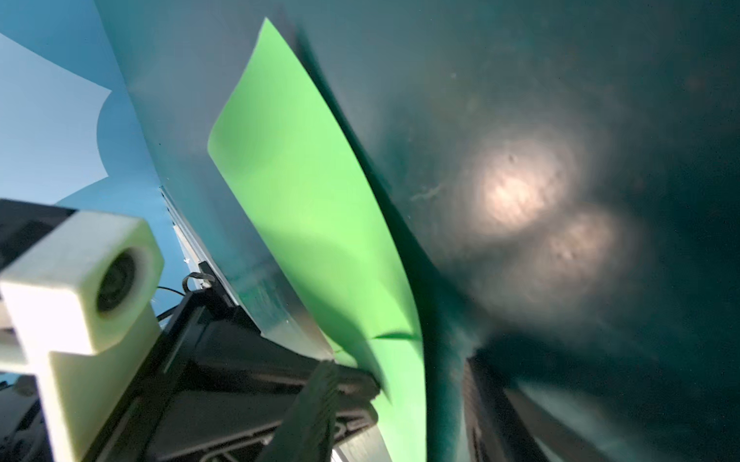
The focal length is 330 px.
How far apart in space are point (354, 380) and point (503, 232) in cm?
9.8

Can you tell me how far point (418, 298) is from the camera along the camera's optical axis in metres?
0.106

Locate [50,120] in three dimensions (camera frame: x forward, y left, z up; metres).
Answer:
(0.477, 0.442, 0.147)

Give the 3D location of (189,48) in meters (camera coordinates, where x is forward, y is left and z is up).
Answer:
(0.186, 0.102, 0.098)

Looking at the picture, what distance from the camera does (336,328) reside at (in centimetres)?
16.6

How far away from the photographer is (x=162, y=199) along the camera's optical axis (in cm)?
62.5

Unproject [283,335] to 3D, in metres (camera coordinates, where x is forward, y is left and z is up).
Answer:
(0.281, 0.068, -0.077)

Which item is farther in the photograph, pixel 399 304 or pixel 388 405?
pixel 388 405

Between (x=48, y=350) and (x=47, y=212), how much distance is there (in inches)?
1.49

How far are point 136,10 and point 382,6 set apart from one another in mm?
291

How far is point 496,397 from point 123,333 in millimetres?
111

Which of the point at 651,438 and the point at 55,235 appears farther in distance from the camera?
the point at 55,235

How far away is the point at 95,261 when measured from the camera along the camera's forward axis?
10.1cm

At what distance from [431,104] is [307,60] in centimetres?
5.0

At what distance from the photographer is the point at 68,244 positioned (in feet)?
0.337

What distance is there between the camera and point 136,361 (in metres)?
0.142

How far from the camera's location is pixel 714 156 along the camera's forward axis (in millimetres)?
39

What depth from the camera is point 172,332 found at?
0.153 metres

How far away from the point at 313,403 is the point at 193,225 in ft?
1.394

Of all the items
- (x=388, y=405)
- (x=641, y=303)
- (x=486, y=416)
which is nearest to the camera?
(x=641, y=303)

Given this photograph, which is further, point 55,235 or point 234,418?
point 234,418

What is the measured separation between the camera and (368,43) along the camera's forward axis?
0.255 feet

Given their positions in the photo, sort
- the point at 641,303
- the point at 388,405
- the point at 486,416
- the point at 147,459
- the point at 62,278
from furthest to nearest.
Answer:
1. the point at 388,405
2. the point at 147,459
3. the point at 62,278
4. the point at 486,416
5. the point at 641,303
